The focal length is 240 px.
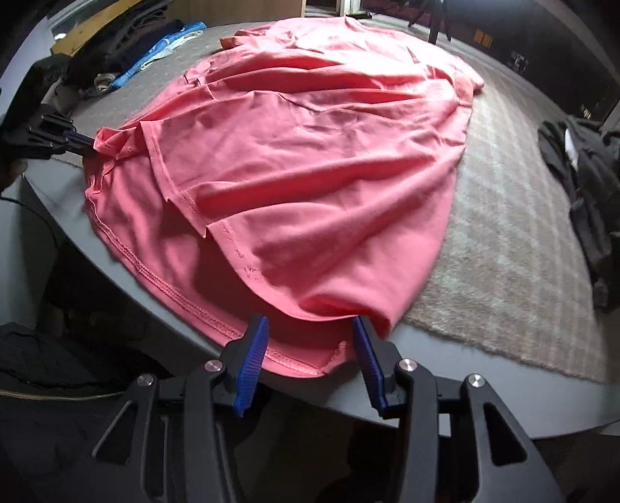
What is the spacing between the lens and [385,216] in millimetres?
142

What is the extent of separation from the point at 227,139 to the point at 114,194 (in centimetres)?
11.9

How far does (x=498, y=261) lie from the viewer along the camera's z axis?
14.3cm

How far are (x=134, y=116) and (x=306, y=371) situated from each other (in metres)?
0.356

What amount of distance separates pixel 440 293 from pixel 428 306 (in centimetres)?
1.2

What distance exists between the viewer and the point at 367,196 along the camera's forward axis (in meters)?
0.153

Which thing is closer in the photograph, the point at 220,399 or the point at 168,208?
the point at 220,399

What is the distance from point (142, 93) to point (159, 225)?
29.4 cm

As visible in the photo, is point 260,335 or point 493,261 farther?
point 493,261

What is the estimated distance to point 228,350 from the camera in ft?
0.284

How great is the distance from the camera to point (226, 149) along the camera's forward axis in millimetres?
177

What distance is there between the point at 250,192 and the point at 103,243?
0.480 feet

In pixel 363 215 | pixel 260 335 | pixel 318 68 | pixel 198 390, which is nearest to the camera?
pixel 198 390

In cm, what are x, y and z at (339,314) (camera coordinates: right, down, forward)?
(1.6, 3.4, 12.7)

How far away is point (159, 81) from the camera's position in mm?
261

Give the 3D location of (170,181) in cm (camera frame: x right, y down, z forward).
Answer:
(-11.4, -5.8, 16.8)

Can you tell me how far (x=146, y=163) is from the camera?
0.179 meters

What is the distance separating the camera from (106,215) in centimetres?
16.1

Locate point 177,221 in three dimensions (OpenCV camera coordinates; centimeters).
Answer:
(-9.7, -2.3, 15.7)

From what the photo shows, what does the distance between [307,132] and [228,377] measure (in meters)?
0.180

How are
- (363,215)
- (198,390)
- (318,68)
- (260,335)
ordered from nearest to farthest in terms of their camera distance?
1. (198,390)
2. (260,335)
3. (363,215)
4. (318,68)

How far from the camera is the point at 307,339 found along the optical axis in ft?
0.423

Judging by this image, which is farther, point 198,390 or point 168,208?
point 168,208
